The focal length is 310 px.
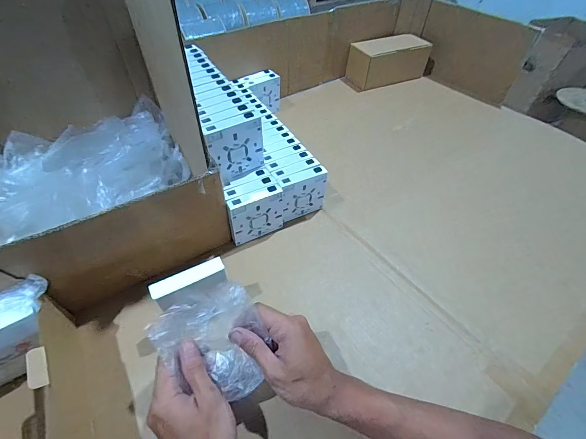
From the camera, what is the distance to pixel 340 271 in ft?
1.577

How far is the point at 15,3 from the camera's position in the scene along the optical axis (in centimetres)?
41.1

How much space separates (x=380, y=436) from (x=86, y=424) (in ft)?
1.009

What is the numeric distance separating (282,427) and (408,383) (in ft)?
0.528

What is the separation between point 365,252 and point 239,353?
26.3 cm

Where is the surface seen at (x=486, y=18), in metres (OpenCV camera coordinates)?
(0.517, -0.538, 0.820)

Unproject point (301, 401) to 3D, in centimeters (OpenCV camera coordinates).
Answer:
(0.8, 17.8, 30.1)

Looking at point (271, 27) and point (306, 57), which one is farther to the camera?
point (306, 57)

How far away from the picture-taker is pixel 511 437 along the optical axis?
28.2 centimetres

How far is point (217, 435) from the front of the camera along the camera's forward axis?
0.278 m

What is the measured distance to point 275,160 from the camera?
20.21 inches

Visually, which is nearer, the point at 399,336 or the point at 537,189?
the point at 399,336

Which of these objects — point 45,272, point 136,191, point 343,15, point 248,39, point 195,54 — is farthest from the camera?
point 343,15

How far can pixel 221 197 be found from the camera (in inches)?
16.80

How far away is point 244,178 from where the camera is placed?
1.583 ft

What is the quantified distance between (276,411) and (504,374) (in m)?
0.285

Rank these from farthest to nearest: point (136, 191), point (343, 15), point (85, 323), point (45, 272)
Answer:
point (343, 15)
point (136, 191)
point (85, 323)
point (45, 272)

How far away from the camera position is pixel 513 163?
62.4cm

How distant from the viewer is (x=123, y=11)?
1.541 ft

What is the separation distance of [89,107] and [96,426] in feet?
1.555

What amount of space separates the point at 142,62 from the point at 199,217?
0.313 meters

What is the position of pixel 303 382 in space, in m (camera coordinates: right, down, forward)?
(0.010, 0.160, 0.301)

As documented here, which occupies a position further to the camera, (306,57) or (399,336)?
(306,57)
